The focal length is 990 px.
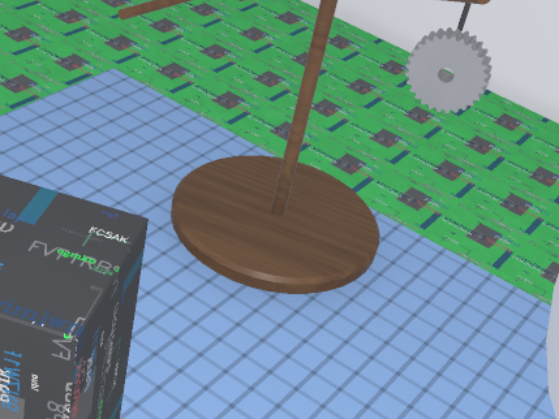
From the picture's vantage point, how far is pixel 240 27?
2.553 m

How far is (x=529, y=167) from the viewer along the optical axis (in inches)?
88.94

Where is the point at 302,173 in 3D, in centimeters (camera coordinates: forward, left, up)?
(74.1, -1.8, 2.7)

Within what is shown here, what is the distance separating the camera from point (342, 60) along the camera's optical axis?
251.4cm

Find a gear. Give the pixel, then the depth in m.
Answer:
(455, 57), 0.512 m

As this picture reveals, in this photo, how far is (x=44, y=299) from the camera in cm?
29.5

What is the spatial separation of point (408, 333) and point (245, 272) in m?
0.112

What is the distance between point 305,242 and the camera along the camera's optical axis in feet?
2.204

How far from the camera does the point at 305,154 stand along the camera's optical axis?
2116 millimetres

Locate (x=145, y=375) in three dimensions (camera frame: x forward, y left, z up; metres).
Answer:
(0.562, 0.077, -0.095)

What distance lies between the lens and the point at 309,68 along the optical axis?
0.625m

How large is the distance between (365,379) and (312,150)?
61.27 inches

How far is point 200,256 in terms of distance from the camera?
649mm
